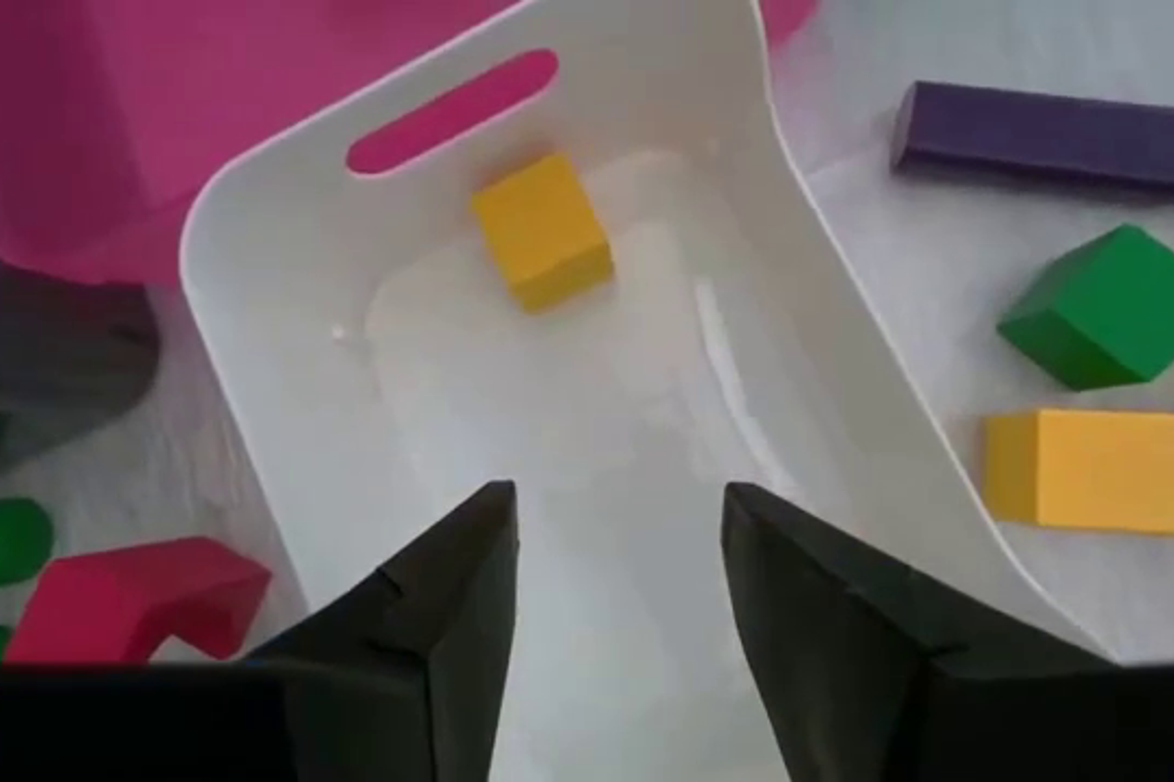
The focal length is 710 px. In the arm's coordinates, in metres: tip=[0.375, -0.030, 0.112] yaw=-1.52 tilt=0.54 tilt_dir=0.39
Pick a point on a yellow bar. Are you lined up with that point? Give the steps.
Yellow bar: at (1122, 472)
Spot straight below the gripper: (665, 503)
Gap right in the picture ≈ 0.113 m
Gap up in the picture ≈ 0.008 m
Picture right, in the arm's axes = (cos(yaw), sin(yaw)) = (cos(-1.52), sin(-1.52)) = (0.051, -0.999)
Picture up, in the arm's axes = (-sin(yaw), cos(yaw)) = (0.999, 0.051)
Move = gap right × picture right + gap up × picture up = 0.113 × (0.051, -0.999) + 0.008 × (0.999, 0.051) = (0.014, -0.112) m
New position = tip + move = (0.375, -0.030) + (0.014, -0.112) = (0.389, -0.142) m
Length of the move = √(0.014² + (-0.112)²) = 0.113 m
Lined up (within 0.02 m)? 0.113 ≥ 0.02, so no
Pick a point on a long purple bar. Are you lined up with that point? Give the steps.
Long purple bar: at (1048, 133)
Spot straight below the gripper: (665, 503)
Gap right in the picture ≈ 0.111 m
Gap up in the picture ≈ 0.104 m
Picture right, in the arm's axes = (cos(yaw), sin(yaw)) = (cos(-1.52), sin(-1.52)) = (0.051, -0.999)
Picture up, in the arm's axes = (-sin(yaw), cos(yaw)) = (0.999, 0.051)
Move = gap right × picture right + gap up × picture up = 0.111 × (0.051, -0.999) + 0.104 × (0.999, 0.051) = (0.110, -0.106) m
New position = tip + move = (0.375, -0.030) + (0.110, -0.106) = (0.485, -0.136) m
Length of the move = √(0.110² + (-0.106)²) = 0.153 m
Lined up (within 0.02 m)? 0.153 ≥ 0.02, so no
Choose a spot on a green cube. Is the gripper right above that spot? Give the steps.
Green cube: at (1112, 309)
Spot straight below the gripper: (665, 503)
Gap right in the picture ≈ 0.115 m
Gap up in the picture ≈ 0.049 m
Picture right, in the arm's axes = (cos(yaw), sin(yaw)) = (cos(-1.52), sin(-1.52)) = (0.051, -0.999)
Picture up, in the arm's axes = (-sin(yaw), cos(yaw)) = (0.999, 0.051)
Move = gap right × picture right + gap up × picture up = 0.115 × (0.051, -0.999) + 0.049 × (0.999, 0.051) = (0.055, -0.112) m
New position = tip + move = (0.375, -0.030) + (0.055, -0.112) = (0.430, -0.142) m
Length of the move = √(0.055² + (-0.112)²) = 0.125 m
Lined up (within 0.02 m)? 0.125 ≥ 0.02, so no
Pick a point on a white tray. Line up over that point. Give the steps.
White tray: at (277, 185)
Spot straight below the gripper: (665, 503)
Gap right in the picture ≈ -0.084 m
Gap up in the picture ≈ 0.074 m
Picture right, in the arm's axes = (cos(yaw), sin(yaw)) = (cos(-1.52), sin(-1.52)) = (0.051, -0.999)
Picture up, in the arm's axes = (-sin(yaw), cos(yaw)) = (0.999, 0.051)
Move = gap right × picture right + gap up × picture up = -0.084 × (0.051, -0.999) + 0.074 × (0.999, 0.051) = (0.070, 0.088) m
New position = tip + move = (0.375, -0.030) + (0.070, 0.088) = (0.445, 0.058) m
Length of the move = √(0.070² + 0.088²) = 0.112 m
Lined up to begin with (within 0.02 m)? 0.112 ≥ 0.02, so no
